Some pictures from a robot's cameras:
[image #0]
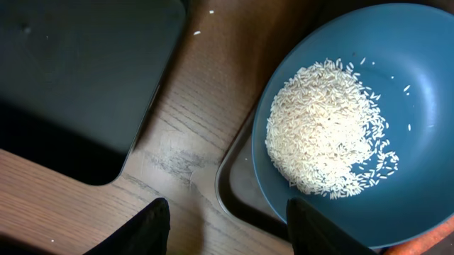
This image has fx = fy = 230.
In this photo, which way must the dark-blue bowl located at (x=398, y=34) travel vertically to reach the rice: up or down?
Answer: Down
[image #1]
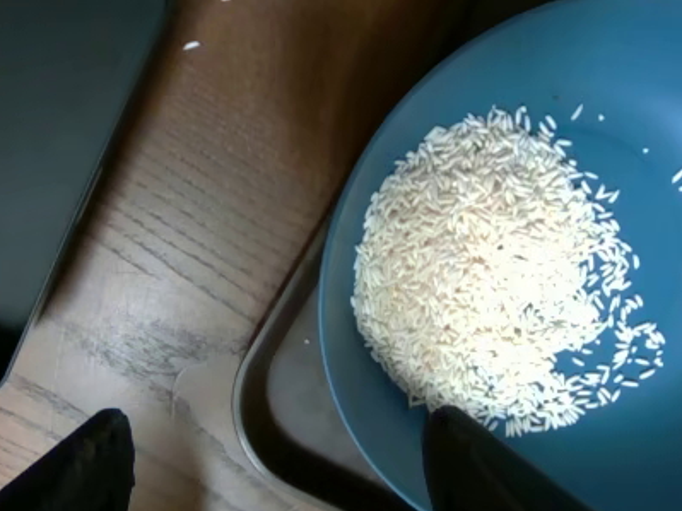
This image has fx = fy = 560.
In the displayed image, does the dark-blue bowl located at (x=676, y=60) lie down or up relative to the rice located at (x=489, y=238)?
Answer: Up
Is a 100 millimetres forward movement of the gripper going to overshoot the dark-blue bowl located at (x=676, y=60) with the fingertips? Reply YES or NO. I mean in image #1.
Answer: NO
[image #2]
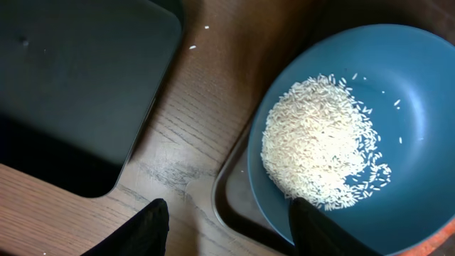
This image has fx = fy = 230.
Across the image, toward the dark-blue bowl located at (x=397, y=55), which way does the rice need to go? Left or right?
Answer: Right
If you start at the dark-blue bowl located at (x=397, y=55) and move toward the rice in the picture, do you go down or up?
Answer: Down
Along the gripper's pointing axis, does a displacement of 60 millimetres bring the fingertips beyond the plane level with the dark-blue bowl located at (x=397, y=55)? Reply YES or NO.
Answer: NO
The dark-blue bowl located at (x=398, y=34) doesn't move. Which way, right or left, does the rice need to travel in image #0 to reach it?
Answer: Right
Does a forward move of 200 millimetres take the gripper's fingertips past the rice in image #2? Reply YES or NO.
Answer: YES
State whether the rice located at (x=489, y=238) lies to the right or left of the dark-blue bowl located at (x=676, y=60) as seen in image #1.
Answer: Left
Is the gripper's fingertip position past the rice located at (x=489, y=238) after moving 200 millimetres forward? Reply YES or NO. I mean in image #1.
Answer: YES
